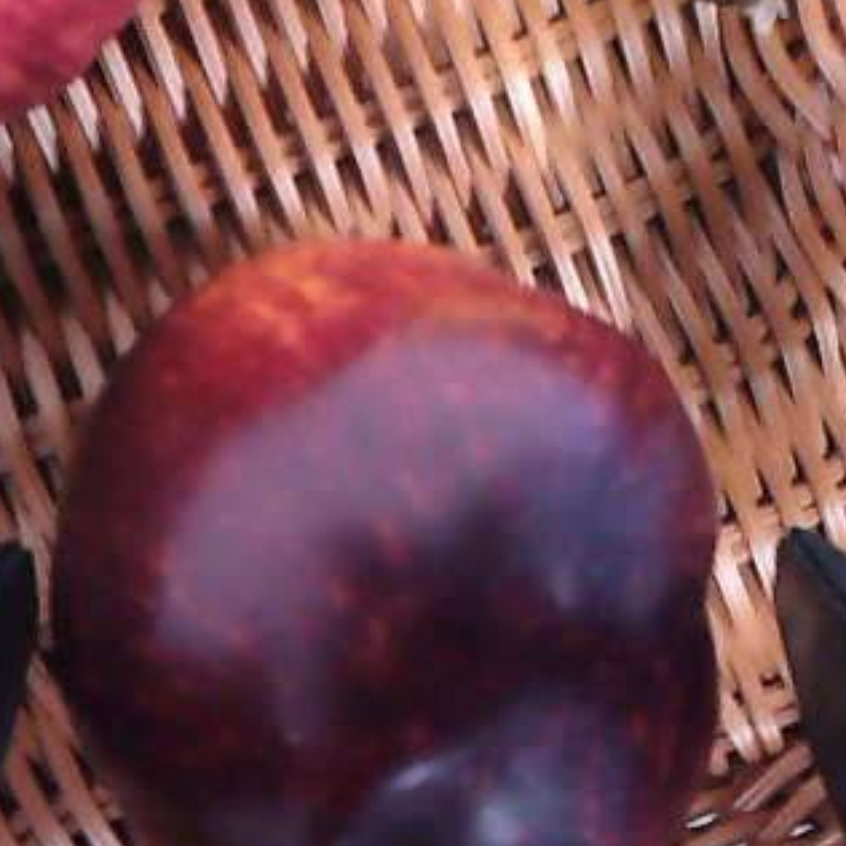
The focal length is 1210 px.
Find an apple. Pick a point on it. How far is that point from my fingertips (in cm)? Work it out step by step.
Where the fingertips would meet: pixel (420, 569), depth ≈ 12.3 cm
Apple: pixel (381, 643), depth ≈ 8.8 cm
Forward = object depth - fingertip depth = 8.8 - 12.3 = -3.5 cm
Right of the fingertips ≈ -0.3 cm
Down from the fingertips ≈ -0.3 cm
Straight-line distance = √(forward² + right² + down²) = √((-3.5)² + (-0.3)² + (-0.3)²) = 3.5 cm
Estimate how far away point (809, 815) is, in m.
0.149
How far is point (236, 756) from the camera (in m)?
0.090
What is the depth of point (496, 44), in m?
0.149
